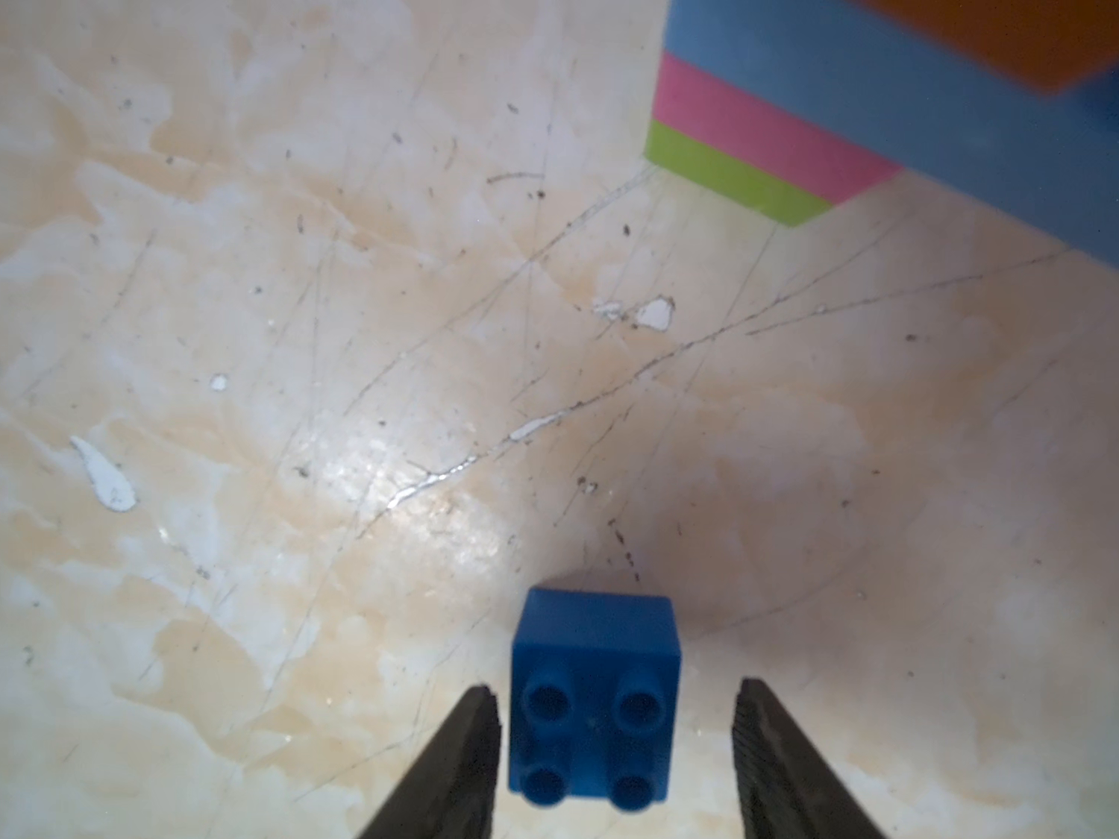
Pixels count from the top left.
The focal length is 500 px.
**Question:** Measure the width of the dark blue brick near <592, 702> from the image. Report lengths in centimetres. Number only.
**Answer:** 3.0

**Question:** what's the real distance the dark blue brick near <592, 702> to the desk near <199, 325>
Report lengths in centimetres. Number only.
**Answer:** 10.3

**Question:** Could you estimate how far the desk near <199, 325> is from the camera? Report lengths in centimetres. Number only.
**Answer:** 9.9

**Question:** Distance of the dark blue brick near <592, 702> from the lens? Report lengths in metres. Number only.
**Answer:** 0.094

